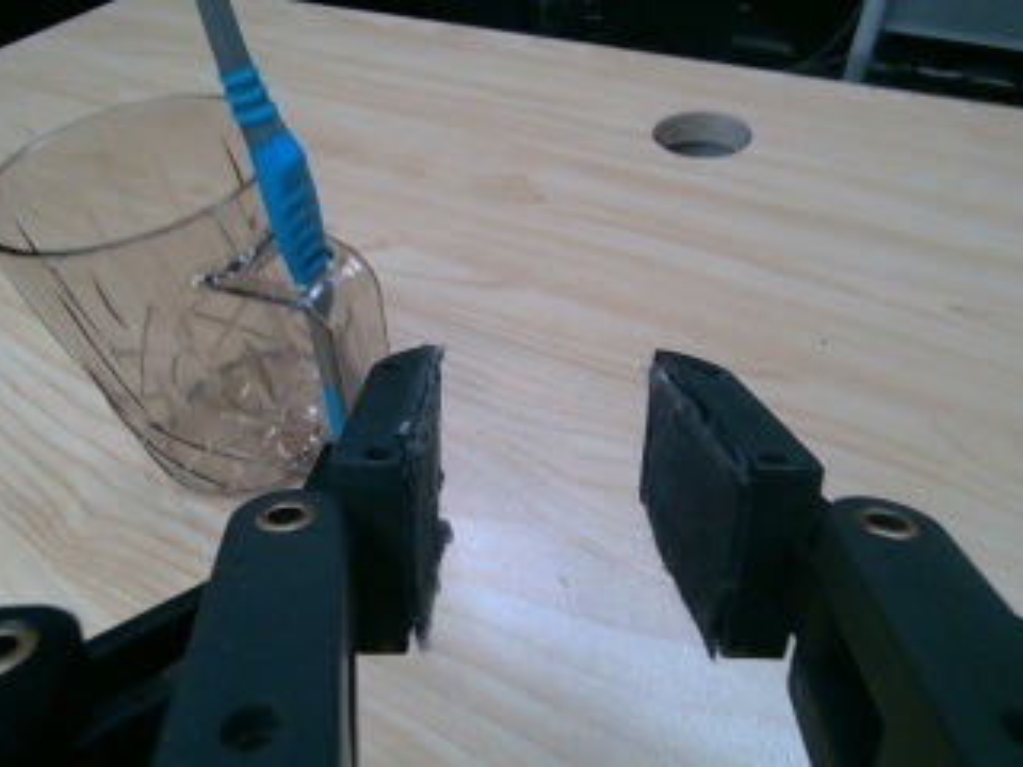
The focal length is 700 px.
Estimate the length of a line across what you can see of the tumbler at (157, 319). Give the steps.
True span ≈ 11.7 cm
Edge pixels: (83, 118), (222, 493)
Apparent span = √((222 − 83)² + (493 − 118)²) = 400 px
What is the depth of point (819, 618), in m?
0.071
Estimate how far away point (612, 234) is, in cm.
30.6
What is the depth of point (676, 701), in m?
0.170
